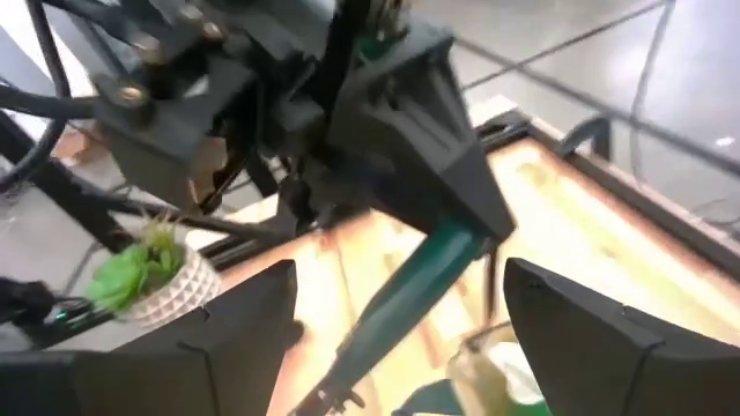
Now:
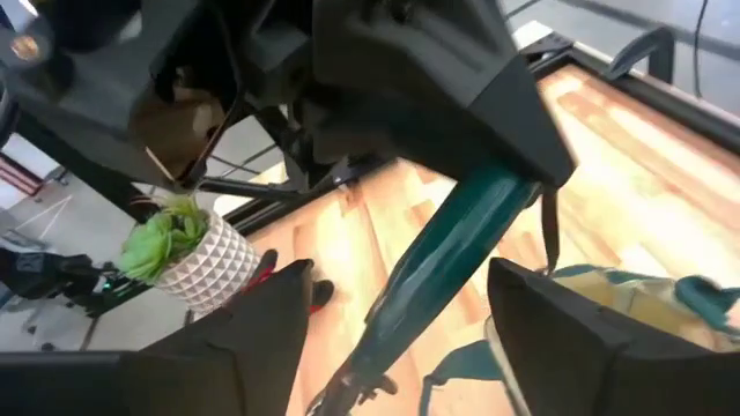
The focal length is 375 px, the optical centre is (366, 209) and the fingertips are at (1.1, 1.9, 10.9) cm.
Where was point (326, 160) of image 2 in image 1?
[318, 207]
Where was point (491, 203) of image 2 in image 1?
[452, 252]
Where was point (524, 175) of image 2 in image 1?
[477, 231]
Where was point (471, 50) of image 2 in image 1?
[443, 135]
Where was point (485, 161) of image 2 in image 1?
[448, 219]
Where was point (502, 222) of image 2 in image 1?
[459, 267]
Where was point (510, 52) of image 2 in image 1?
[470, 141]
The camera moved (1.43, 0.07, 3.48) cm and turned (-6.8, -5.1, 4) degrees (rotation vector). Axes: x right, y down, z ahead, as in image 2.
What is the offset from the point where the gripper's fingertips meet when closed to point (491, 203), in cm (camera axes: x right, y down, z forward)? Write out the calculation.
Match in image 1: (452, 252)
Lens distortion: small
Corrected for the turn = (452, 252) rotated by (6.8, 5.1, -4) degrees = (489, 200)
Shift in y = 200 - 203 = -3 px, too small to triangulate
Estimated depth: about 10.9 cm
Right of the camera = (x - centre x) * depth / focal length = (491 - 366) * 10.9 / 375 = 3.6 cm
Down from the camera = (y - centre y) * depth / focal length = (203 - 209) * 10.9 / 375 = -0.2 cm
Offset = (right, down, depth) - fingertips = (3.6, -0.2, 10.9) - (1.1, 1.9, 10.9) = (2.5, -2.1, 0.0) cm
Between the fingers? no
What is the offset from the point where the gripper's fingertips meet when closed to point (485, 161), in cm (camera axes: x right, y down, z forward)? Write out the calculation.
Match in image 1: (448, 219)
Lens distortion: small
Corrected for the turn = (448, 219) rotated by (6.8, 5.1, -4) degrees = (483, 167)
Shift in y = 167 - 161 = 6 px, too small to triangulate
Estimated depth: about 11.3 cm
Right of the camera = (x - centre x) * depth / focal length = (485 - 366) * 11.3 / 375 = 3.6 cm
Down from the camera = (y - centre y) * depth / focal length = (161 - 209) * 11.3 / 375 = -1.4 cm
Offset = (right, down, depth) - fingertips = (3.6, -1.4, 11.3) - (1.1, 1.9, 10.9) = (2.5, -3.3, 0.4) cm
Between the fingers? no
